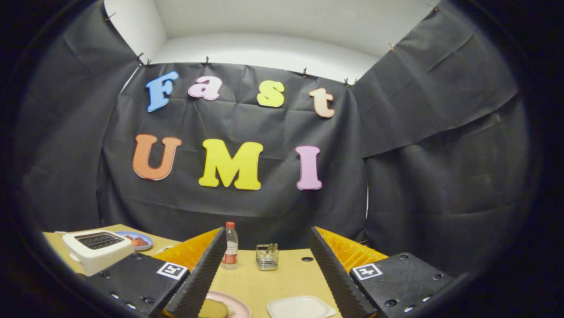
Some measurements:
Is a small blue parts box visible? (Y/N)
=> N.
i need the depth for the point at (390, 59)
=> The camera is 0.799 m from the point at (390, 59).
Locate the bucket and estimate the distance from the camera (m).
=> I can't answer that: there isn't a bucket in the photo.
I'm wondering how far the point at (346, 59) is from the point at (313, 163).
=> I get 1.763 m.
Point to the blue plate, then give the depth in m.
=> (149, 245), 0.467 m
